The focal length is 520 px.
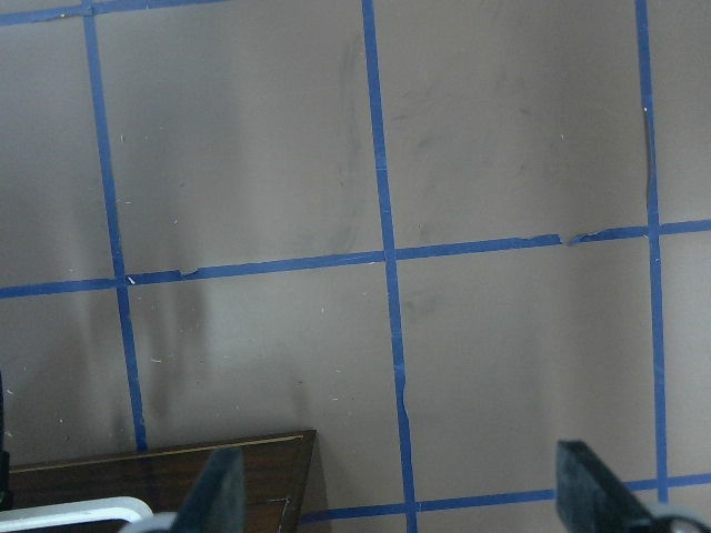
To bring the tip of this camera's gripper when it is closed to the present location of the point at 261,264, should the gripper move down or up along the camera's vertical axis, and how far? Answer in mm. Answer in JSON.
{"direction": "up", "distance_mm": 61}

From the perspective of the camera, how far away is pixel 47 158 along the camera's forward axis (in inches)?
17.97

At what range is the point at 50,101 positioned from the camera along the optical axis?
452 mm

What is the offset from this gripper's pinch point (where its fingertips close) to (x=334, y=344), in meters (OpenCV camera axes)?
(-0.032, 0.012, 0.313)

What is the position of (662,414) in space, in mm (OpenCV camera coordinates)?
(285, 137, 480)

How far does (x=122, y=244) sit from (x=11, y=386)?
0.17 m

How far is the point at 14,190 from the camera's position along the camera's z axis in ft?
1.51

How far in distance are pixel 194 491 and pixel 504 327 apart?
391 mm

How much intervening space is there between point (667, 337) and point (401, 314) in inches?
9.66

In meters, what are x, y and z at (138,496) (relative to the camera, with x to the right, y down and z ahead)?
(-0.176, 0.184, 0.413)

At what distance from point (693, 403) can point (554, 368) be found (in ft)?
0.45

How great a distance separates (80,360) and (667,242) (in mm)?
545

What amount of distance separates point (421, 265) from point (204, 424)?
24.9cm

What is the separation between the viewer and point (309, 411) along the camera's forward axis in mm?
479

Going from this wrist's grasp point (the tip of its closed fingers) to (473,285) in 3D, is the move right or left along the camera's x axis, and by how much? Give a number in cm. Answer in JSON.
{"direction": "right", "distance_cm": 9.4}

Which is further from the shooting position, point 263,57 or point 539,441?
point 539,441

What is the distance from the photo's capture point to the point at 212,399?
47.8 centimetres

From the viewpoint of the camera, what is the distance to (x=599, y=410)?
479 millimetres

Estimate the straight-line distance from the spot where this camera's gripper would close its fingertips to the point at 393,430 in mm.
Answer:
334

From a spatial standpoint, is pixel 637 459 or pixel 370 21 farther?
pixel 637 459

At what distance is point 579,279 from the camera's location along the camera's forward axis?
46.8cm

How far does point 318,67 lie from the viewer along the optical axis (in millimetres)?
450

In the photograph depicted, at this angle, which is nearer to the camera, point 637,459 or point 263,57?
point 263,57

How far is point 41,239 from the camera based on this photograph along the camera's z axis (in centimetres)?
46.3

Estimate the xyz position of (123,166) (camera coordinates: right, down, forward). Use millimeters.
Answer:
(-207, -91, 457)
